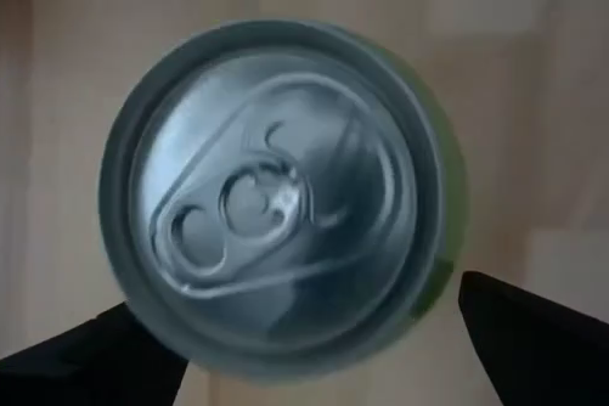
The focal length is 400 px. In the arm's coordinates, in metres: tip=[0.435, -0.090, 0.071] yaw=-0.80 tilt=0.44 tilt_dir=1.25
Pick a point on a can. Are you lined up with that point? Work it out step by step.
Can: at (282, 196)
Where the gripper would land: (336, 290)
Offset right in the picture ≈ -0.002 m
Offset up in the picture ≈ 0.022 m
Picture right, in the arm's axes = (cos(yaw), sin(yaw)) = (cos(-0.80), sin(-0.80)) = (0.697, -0.717)
Picture up, in the arm's axes = (-sin(yaw), cos(yaw)) = (0.717, 0.697)
Move = offset right * picture right + offset up * picture up = -0.002 * (0.697, -0.717) + 0.022 * (0.717, 0.697) = (0.014, 0.017) m
Target = tip + move = (0.435, -0.090) + (0.014, 0.017) = (0.449, -0.073) m
Length of the move = sqrt(0.014^2 + 0.017^2) = 0.022 m
Lined up (within 0.02 m)? 0.022 >= 0.02, so no
